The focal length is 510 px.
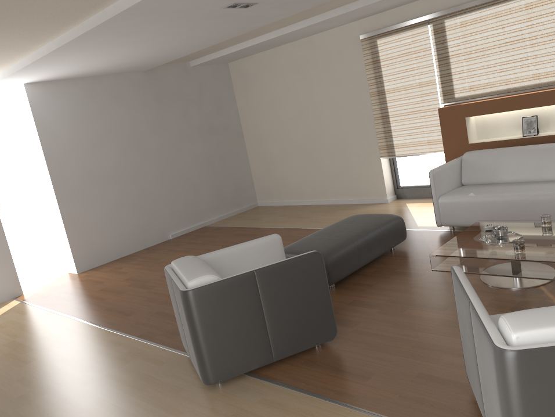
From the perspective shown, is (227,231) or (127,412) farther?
(227,231)

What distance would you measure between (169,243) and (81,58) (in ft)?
9.89

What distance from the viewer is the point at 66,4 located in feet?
12.1

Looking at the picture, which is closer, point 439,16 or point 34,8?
point 34,8

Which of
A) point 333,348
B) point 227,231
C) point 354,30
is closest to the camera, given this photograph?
point 333,348

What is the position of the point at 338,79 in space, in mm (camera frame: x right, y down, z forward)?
(872, -1830, 7265)

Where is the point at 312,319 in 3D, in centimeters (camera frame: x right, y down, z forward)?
(22, 70, 328)

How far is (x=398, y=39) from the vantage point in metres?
6.47

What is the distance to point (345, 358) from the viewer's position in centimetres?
319

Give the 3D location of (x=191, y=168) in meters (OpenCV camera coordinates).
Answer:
(-1.36, -0.64, 8.17)

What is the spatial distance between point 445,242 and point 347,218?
3.27 ft

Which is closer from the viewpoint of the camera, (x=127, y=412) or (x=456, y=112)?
(x=127, y=412)

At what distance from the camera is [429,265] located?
4470 millimetres

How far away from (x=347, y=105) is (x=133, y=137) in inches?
122

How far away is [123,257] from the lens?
23.9 ft

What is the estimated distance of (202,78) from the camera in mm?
8339

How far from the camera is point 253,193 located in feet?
29.8

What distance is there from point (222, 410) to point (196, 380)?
45 centimetres

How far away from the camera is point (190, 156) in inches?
321

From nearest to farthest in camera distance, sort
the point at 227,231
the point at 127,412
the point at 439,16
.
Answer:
the point at 127,412, the point at 439,16, the point at 227,231

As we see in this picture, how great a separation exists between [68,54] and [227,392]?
12.3ft

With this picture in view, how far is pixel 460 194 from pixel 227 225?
389 centimetres

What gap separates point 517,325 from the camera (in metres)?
1.73
